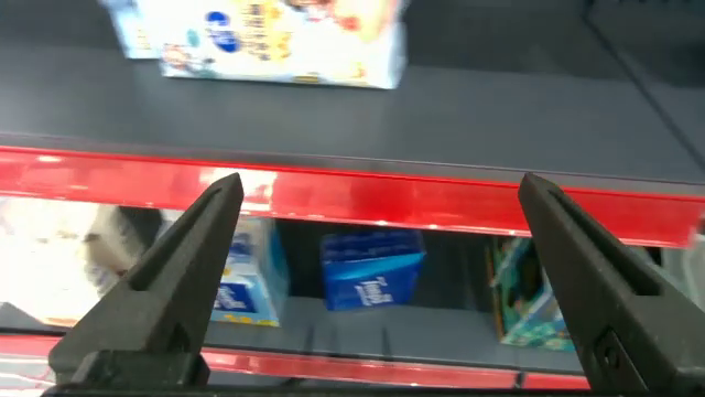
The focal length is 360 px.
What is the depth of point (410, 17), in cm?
37.3
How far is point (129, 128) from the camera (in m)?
0.259
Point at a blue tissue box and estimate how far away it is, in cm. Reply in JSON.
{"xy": [372, 259], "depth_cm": 47.1}
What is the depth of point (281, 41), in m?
0.262
